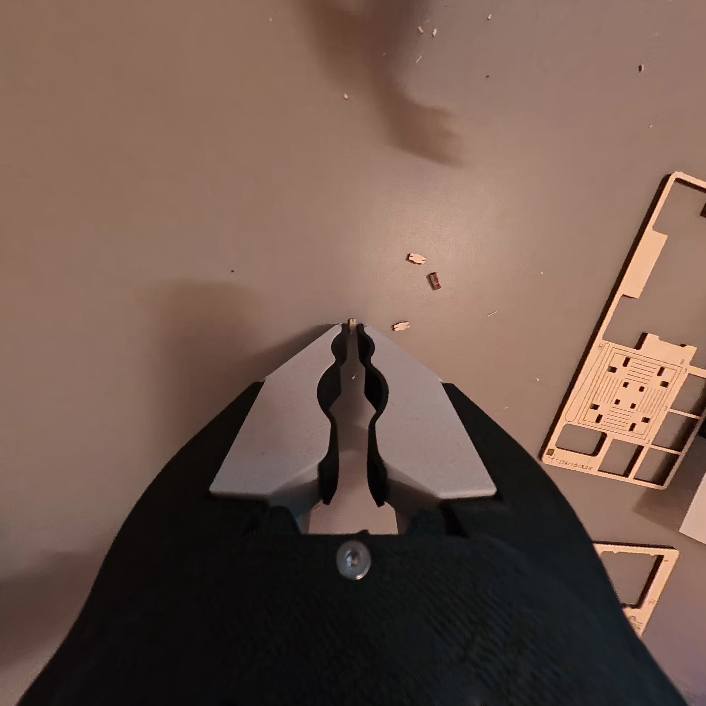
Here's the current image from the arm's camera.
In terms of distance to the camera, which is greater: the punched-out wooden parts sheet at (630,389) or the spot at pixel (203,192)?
punched-out wooden parts sheet at (630,389)

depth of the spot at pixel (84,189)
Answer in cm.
13.3

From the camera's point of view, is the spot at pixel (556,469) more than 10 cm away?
Yes

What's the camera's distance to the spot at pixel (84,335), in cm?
14.7

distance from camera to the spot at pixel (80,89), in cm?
12.4

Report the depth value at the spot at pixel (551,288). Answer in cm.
15.9

